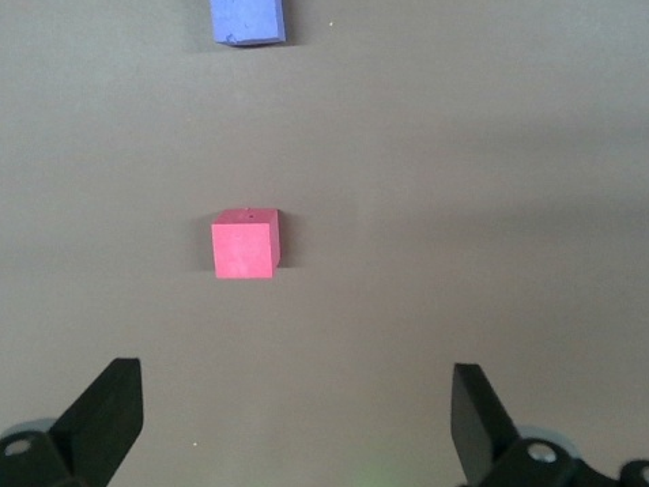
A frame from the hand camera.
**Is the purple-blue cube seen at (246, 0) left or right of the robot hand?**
left

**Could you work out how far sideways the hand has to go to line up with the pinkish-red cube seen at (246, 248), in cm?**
left 7.6

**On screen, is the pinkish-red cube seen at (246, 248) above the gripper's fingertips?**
yes

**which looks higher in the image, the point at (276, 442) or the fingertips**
the fingertips

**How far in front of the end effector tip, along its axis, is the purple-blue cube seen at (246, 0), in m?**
0.345

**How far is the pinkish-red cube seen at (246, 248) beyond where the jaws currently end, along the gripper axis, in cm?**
37.6

